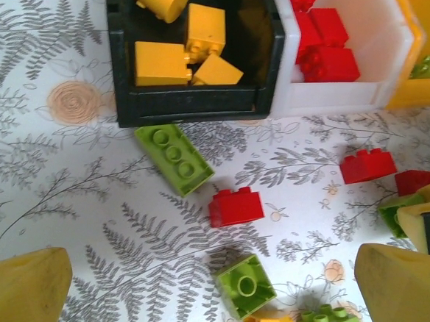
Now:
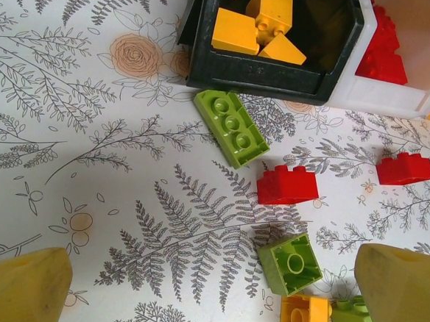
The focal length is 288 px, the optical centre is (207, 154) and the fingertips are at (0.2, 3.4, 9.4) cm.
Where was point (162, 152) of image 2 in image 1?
[108, 193]
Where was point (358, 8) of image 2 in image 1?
[277, 20]
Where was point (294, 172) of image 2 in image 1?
[238, 194]
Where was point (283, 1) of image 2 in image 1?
[213, 19]
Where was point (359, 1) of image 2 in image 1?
[279, 13]
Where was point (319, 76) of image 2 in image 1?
[254, 92]
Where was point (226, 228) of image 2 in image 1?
[179, 257]
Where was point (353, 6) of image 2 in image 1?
[272, 20]
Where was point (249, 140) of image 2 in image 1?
[193, 167]
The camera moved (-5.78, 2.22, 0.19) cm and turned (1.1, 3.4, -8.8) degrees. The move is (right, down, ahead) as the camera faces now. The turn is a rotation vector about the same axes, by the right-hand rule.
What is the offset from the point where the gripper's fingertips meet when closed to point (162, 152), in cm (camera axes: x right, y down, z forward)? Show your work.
In image 1: (108, 193)
Lens distortion: small
Corrected for the turn = (108, 193) rotated by (-1.1, -3.4, 8.8) degrees = (83, 182)
Disparity in x = 83 - 162 = -79 px
Pixels from centre = 83 - 207 = -124 px
Depth = (focal length × move right - pixels from centre × move ahead) / disparity = (288 × (-5.78) - (-124) × 0.19) / (-79) = (-1664.64 - (-23.56)) / (-79) = -1641.08 / (-79) = 20.8 cm
Right of the camera = (x - centre x) × depth / focal length = (162 - 207) × 20.8 / 288 = -3.2 cm
Down from the camera = (y - centre y) × depth / focal length = (152 - 154) × 20.8 / 288 = -0.1 cm
Offset = (right, down, depth) - fingertips = (-3.2, -0.1, 20.8) - (0.2, 3.4, 9.4) = (-3.4, -3.5, 11.4) cm
Would closing now pinch that exact spot? no
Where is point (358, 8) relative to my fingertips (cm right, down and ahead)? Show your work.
In image 1: (277, 20)
Lens distortion: small
Corrected for the turn = (277, 20) rotated by (-1.1, -3.4, 8.8) degrees = (277, 39)
Disparity in x = 277 - 358 = -81 px
Pixels from centre = 277 - 207 = 70 px
Depth = (focal length × move right - pixels from centre × move ahead) / disparity = (288 × (-5.78) - 70 × 0.19) / (-81) = (-1664.64 - 13.3) / (-81) = -1677.94 / (-81) = 20.7 cm
Right of the camera ≈ 11.1 cm
Down from the camera ≈ -10.7 cm
Offset = (right, down, depth) - fingertips = (11.1, -10.7, 20.7) - (0.2, 3.4, 9.4) = (10.9, -14.1, 11.3) cm
Would closing now pinch that exact spot? no
